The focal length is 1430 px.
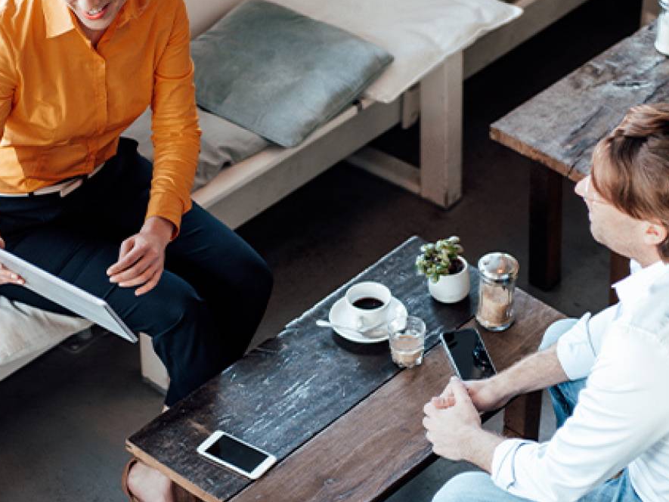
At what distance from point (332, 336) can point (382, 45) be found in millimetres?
1159

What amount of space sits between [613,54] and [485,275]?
1.10 metres

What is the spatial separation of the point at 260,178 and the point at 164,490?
1.09 meters

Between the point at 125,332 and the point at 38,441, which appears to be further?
the point at 38,441

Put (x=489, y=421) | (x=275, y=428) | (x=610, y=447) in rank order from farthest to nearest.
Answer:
(x=489, y=421) → (x=275, y=428) → (x=610, y=447)

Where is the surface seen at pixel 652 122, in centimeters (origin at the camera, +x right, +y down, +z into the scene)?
(46, -19, 207)

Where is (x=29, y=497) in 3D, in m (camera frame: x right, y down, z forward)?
(-0.70, 0.57, 3.28)

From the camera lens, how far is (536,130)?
352cm

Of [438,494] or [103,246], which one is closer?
[438,494]

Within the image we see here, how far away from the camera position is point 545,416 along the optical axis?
3429 millimetres

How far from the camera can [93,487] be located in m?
3.30

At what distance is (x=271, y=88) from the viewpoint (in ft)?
12.0

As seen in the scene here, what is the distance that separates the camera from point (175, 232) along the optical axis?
10.1 ft

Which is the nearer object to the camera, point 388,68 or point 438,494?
point 438,494

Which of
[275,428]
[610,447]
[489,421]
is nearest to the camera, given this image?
[610,447]

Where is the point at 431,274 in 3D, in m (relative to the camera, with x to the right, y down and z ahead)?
(0.20, 0.05, 2.98)

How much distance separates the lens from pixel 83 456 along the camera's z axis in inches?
133

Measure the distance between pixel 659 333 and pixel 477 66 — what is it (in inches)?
97.8

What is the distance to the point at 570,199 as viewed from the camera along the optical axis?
13.4 feet

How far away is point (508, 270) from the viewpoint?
2.91 m

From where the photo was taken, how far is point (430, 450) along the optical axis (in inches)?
105

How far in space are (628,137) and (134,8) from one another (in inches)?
48.6

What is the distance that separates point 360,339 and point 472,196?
131 cm
